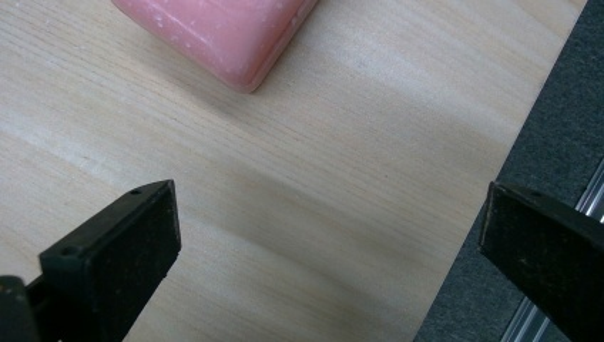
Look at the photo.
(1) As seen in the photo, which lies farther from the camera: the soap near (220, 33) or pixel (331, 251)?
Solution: Pixel (331, 251) is more distant.
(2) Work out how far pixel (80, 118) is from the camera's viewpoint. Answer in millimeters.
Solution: That's 119 mm.
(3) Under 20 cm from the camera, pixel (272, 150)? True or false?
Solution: True.
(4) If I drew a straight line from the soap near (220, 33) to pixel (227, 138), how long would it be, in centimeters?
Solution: approx 4.2 cm
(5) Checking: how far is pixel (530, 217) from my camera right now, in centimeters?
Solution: 7.2 cm from the camera.
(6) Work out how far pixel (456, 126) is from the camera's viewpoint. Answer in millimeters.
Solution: The camera is 121 mm from pixel (456, 126).
